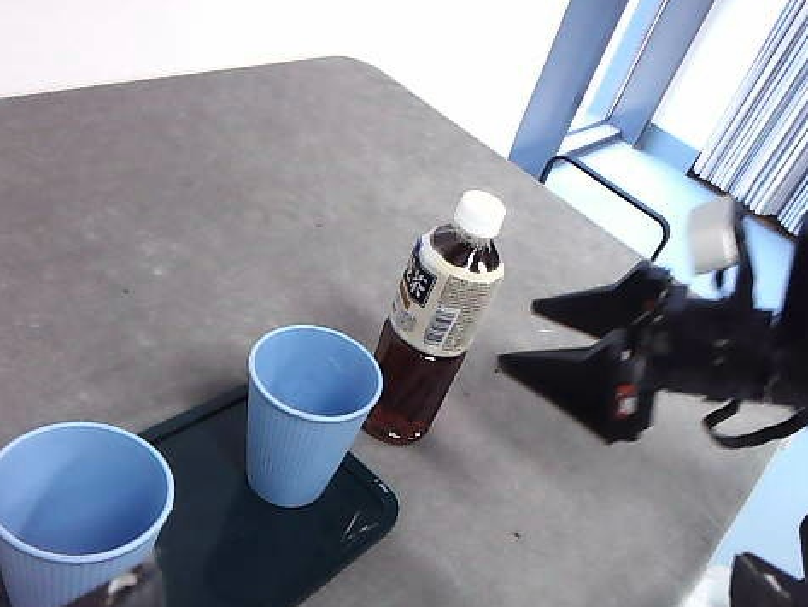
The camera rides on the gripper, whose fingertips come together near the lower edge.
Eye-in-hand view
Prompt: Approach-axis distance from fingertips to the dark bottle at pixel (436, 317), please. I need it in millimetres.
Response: Something like 421mm.

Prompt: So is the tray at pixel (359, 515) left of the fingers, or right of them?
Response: From what I can see, left.

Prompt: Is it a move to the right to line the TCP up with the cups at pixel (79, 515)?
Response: no

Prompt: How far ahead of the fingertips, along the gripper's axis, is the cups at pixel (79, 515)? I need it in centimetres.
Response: 27.3cm more.

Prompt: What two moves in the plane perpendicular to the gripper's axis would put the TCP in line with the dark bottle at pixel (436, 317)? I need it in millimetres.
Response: It's 10mm left and 68mm down.

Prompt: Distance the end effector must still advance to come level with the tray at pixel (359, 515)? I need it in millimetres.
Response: 392mm from the fingertips.

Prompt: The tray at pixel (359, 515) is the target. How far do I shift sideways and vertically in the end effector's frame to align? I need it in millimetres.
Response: Move 66mm left and 208mm down.

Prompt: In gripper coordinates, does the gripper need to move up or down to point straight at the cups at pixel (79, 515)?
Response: The gripper should go down.

